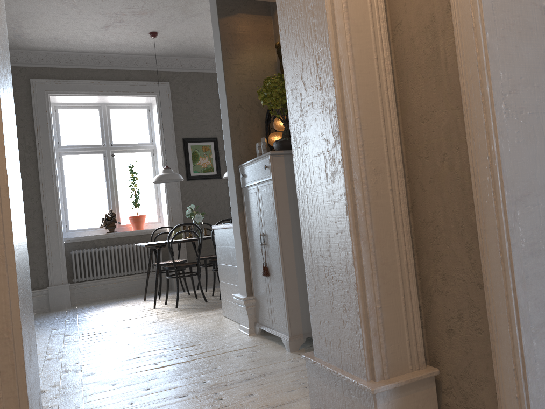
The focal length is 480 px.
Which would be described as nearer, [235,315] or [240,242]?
[240,242]

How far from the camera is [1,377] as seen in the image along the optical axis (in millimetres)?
1111

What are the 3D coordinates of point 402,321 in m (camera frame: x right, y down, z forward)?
(0.42, 0.38, 1.54)

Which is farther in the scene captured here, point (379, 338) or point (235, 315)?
point (235, 315)

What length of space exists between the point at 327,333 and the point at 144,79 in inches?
233

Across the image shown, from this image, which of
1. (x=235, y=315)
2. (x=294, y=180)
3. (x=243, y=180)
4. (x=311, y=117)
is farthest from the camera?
(x=235, y=315)

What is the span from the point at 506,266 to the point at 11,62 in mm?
6634

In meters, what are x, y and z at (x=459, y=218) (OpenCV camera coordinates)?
(0.56, 0.04, 1.42)

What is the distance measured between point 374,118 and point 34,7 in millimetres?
4829

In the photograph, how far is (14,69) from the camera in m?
6.21

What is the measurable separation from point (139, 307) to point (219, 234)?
190 centimetres

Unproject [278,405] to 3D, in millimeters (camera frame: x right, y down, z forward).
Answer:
(30, 922, 2186)

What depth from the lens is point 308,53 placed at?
168 cm

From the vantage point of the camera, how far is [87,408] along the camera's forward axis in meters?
2.46

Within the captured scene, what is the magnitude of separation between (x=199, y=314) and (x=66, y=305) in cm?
243

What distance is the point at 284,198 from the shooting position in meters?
3.10

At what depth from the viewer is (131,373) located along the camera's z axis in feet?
9.78

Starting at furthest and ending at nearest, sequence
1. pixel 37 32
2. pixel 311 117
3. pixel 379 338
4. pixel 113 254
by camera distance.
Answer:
pixel 113 254 → pixel 37 32 → pixel 311 117 → pixel 379 338

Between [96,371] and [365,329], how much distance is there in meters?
2.26

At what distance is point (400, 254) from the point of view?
1548 millimetres

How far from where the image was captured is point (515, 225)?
4.02ft

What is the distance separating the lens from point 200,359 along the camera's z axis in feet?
10.3

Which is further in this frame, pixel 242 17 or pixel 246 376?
pixel 242 17
